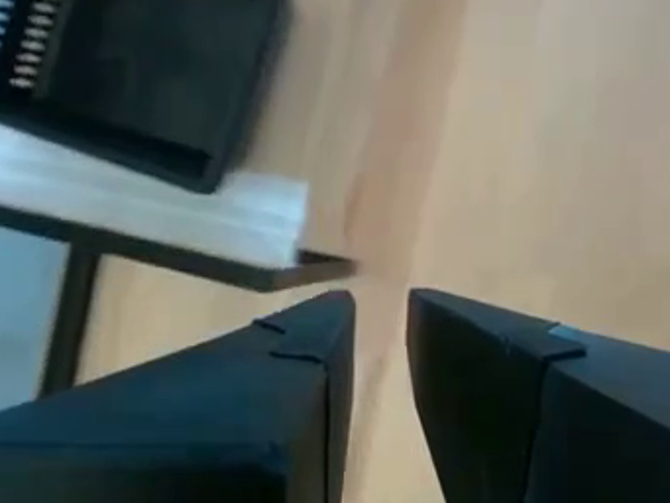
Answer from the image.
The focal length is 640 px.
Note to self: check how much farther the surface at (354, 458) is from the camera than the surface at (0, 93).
approximately 139 mm
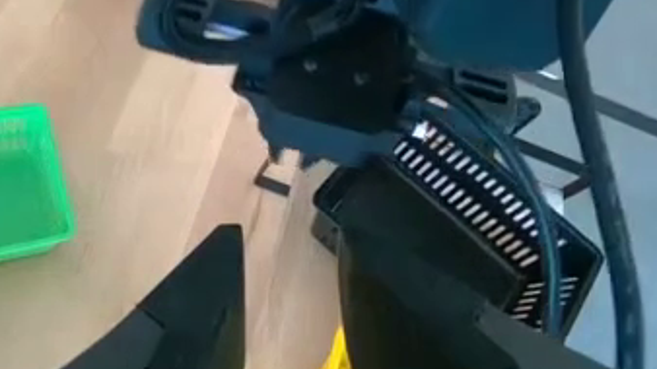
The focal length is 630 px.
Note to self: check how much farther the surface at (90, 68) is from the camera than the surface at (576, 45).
approximately 360 mm
